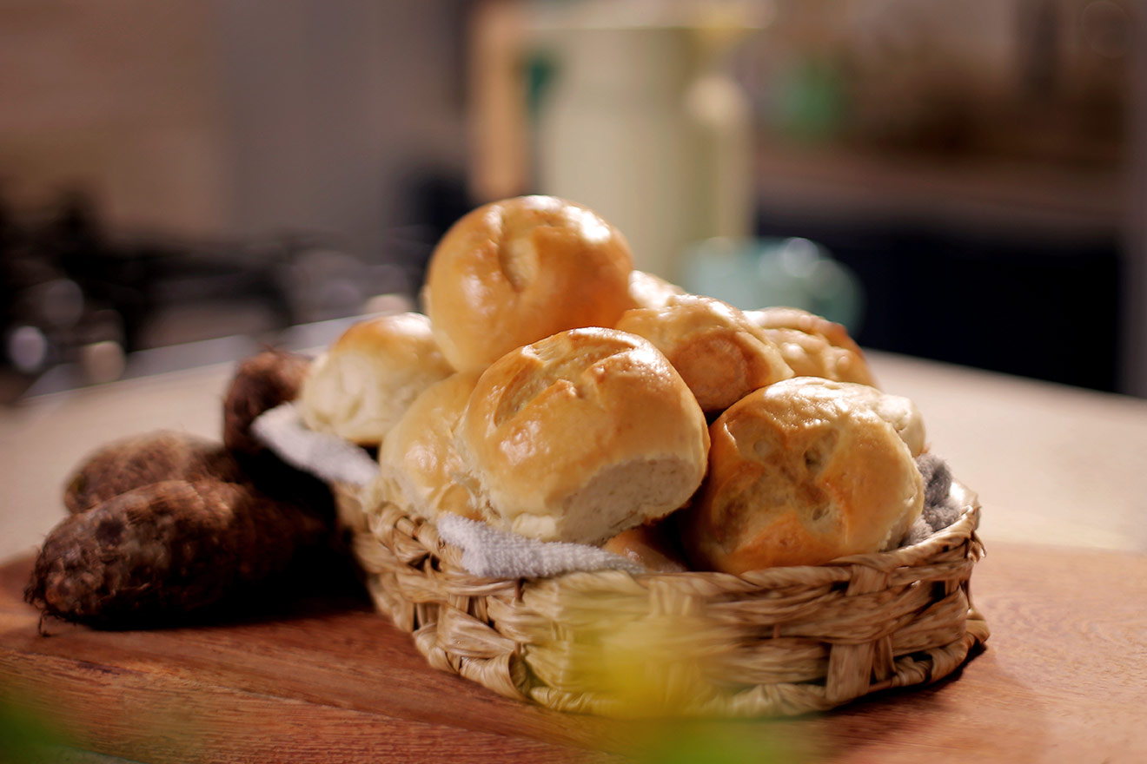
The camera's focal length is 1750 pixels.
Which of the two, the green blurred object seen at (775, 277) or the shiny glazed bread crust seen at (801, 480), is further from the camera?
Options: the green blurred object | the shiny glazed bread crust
the green blurred object
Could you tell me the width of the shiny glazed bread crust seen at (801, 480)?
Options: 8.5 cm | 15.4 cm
8.5 cm
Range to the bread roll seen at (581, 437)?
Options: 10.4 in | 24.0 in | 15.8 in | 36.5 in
24.0 in
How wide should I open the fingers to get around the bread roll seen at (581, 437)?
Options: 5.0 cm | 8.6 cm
8.6 cm
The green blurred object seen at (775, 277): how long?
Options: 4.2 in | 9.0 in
4.2 in
